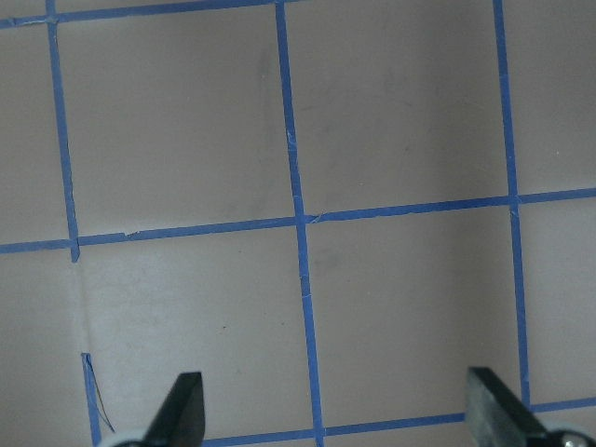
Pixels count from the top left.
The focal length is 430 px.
- viewer distance to point column 482, row 429: 5.2 inches
- point column 223, row 181 range from camera: 18.6 inches
- point column 477, row 325 depth from viewpoint: 19.2 inches
- lens-to-point column 291, row 162 distance: 18.6 inches
